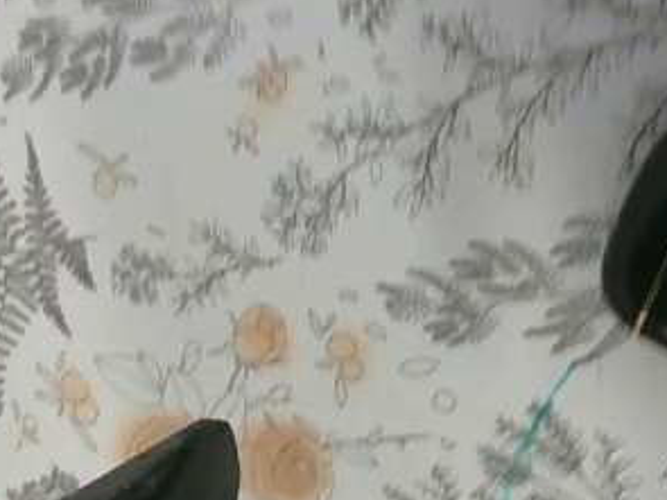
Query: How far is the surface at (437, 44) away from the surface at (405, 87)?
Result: Approximately 0.5 in.
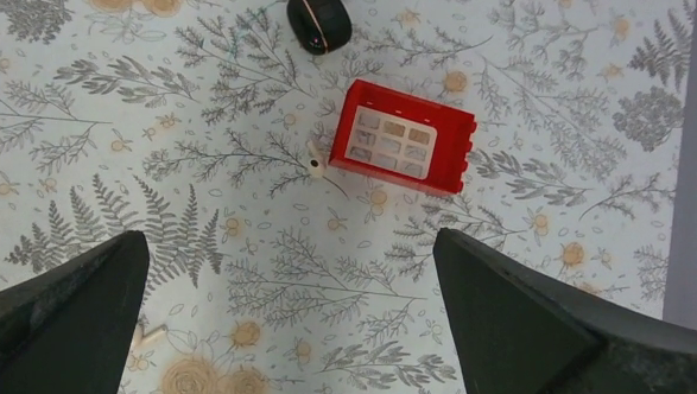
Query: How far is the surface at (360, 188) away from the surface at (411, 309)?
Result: Approximately 4.1 in.
